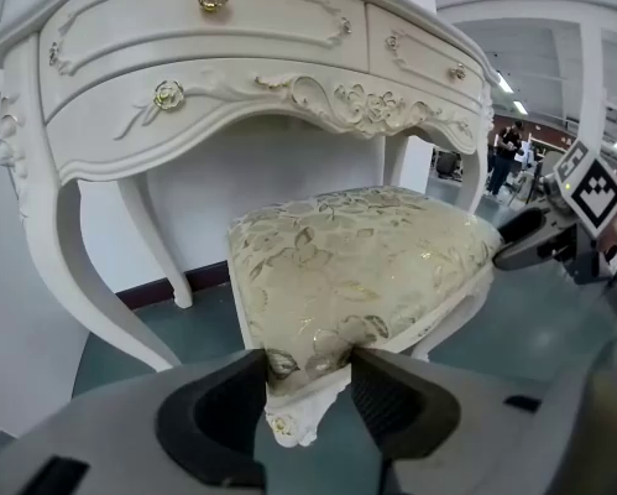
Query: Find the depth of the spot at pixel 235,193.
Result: Approx. 0.600 metres
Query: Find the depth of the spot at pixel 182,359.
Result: Approx. 0.451 metres
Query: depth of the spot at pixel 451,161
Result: Approx. 3.957 metres
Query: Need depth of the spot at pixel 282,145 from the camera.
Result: Approx. 0.582 metres
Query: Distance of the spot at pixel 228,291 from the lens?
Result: Approx. 0.687 metres
